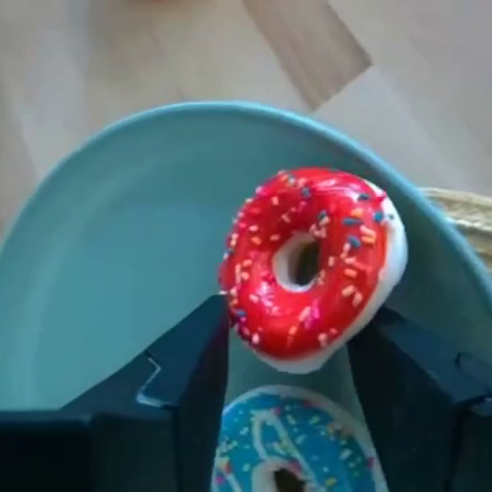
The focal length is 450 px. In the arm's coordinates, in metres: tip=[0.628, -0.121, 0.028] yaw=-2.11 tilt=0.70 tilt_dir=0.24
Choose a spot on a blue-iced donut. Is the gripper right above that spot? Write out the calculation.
Blue-iced donut: at (276, 444)
Where the gripper would land: (295, 320)
Gap right in the picture ≈ -0.004 m
Gap up in the picture ≈ -0.029 m
Picture right, in the arm's axes = (cos(yaw), sin(yaw)) = (cos(-2.11), sin(-2.11)) = (-0.513, -0.858)
Picture up, in the arm's axes = (-sin(yaw), cos(yaw)) = (0.858, -0.513)
Move = gap right × picture right + gap up × picture up = -0.004 × (-0.513, -0.858) + (-0.029) × (0.858, -0.513) = (-0.023, 0.018) m
New position = tip + move = (0.628, -0.121) + (-0.023, 0.018) = (0.605, -0.103) m
Length of the move = √((-0.023)² + 0.018²) = 0.029 m
Lined up (within 0.02 m)? 0.029 ≥ 0.02, so no
